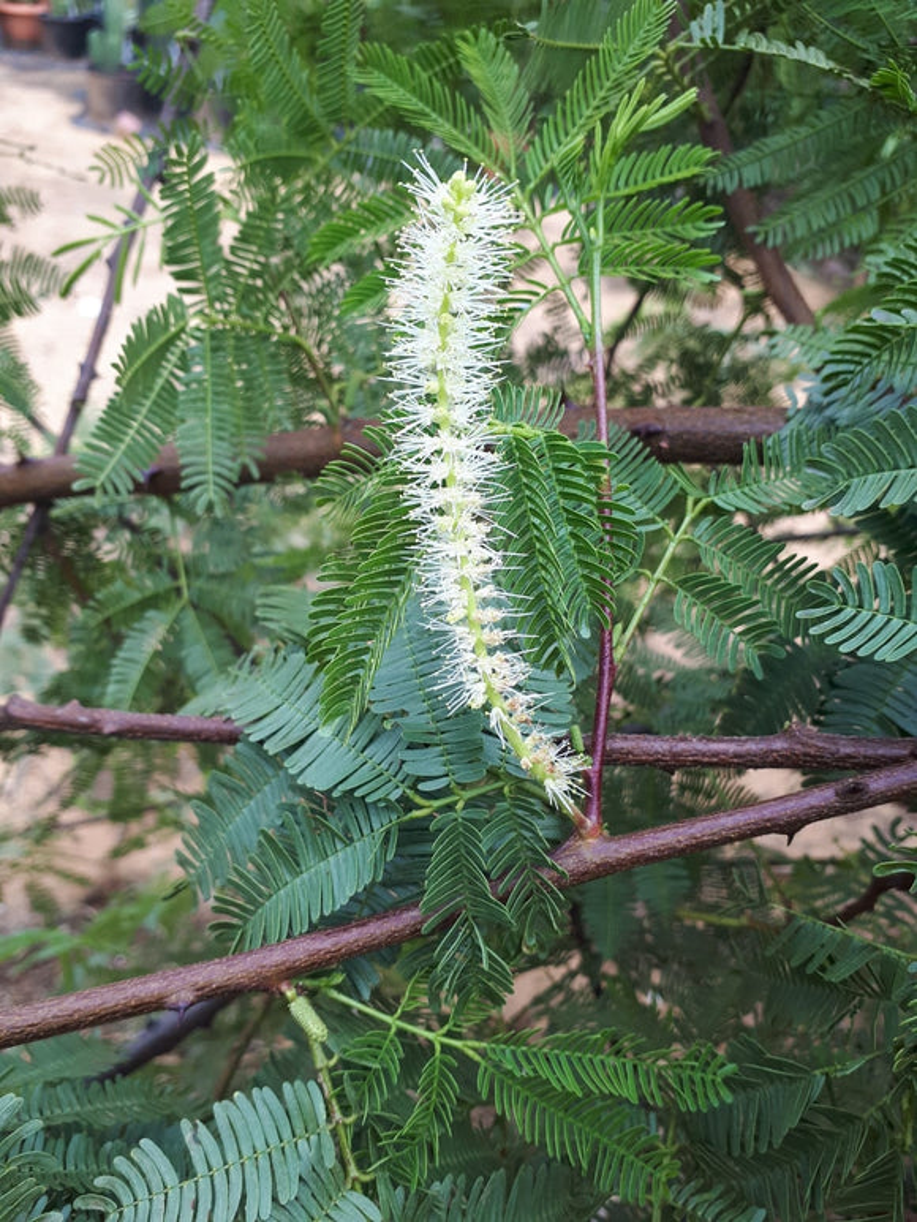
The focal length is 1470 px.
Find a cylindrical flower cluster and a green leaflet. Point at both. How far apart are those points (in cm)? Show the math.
Cylindrical flower cluster: pixel (464, 456), depth ≈ 18.9 cm
Green leaflet: pixel (614, 1069), depth ≈ 20.9 cm
Offset across the image ≈ 8.8 cm
Depth offset = 20.9 - 18.9 = 2.0 cm
Distance = sqrt(offset across the image^2 + depth offset^2) = sqrt(8.8^2 + 2.0^2) = 9.0 cm
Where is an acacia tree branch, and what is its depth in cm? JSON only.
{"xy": [748, 218], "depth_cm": 32.9}
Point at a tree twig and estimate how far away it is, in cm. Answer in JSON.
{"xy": [606, 612], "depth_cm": 21.3}
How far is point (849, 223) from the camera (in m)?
0.309
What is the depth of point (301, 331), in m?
0.324
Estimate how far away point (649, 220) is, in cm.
23.1
